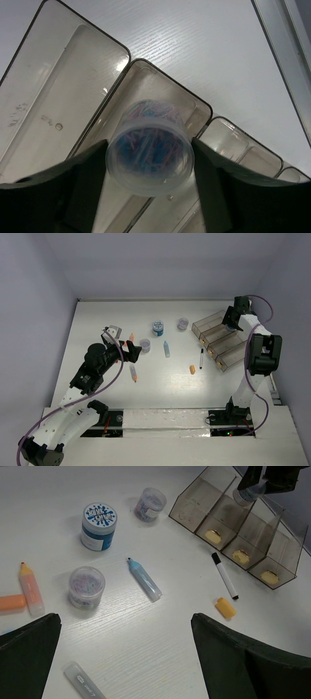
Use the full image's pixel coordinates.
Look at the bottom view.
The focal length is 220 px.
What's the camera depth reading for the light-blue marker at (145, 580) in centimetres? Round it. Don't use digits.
forty-four centimetres
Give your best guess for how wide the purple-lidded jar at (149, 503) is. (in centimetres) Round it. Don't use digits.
six centimetres
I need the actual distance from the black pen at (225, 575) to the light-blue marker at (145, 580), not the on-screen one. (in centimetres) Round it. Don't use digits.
twenty centimetres
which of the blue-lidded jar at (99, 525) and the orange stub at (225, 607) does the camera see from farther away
the orange stub
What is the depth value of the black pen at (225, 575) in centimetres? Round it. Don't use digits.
fifty-one centimetres
